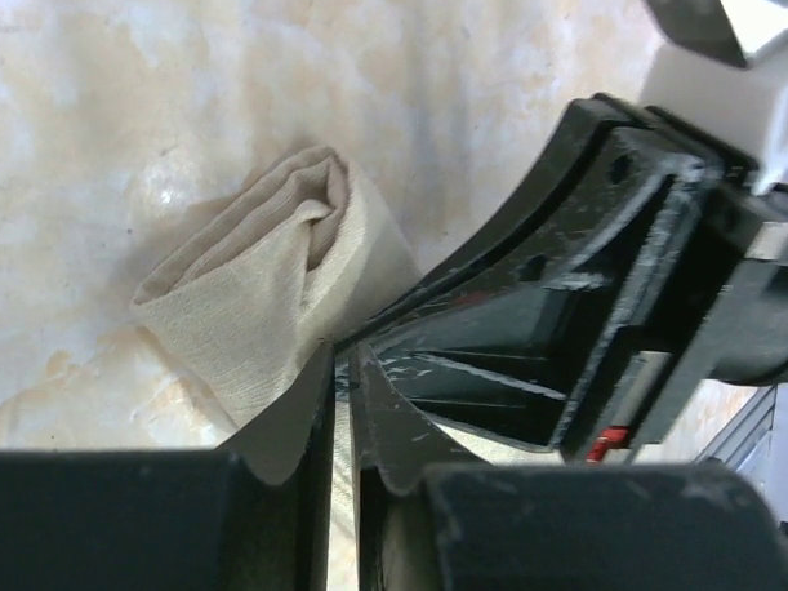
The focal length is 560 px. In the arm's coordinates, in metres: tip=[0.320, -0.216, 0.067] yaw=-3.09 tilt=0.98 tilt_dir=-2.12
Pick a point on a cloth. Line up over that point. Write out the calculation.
Cloth: at (294, 266)
Spot straight below the gripper: (293, 343)
Offset right in the image ≈ -0.002 m
Offset up in the image ≈ 0.023 m
Image right, in the arm's axes = (cos(yaw), sin(yaw)) = (cos(-3.09), sin(-3.09)) = (-0.999, -0.052)
Image up, in the arm's axes = (-sin(yaw), cos(yaw)) = (0.052, -0.999)
Move = offset right × image right + offset up × image up = -0.002 × (-0.999, -0.052) + 0.023 × (0.052, -0.999) = (0.003, -0.023) m
New position = tip + move = (0.320, -0.216) + (0.003, -0.023) = (0.323, -0.239) m
Distance to move = √(0.003² + (-0.023)²) = 0.023 m
Lined up before moving (within 0.02 m)? 0.023 ≥ 0.02, so no
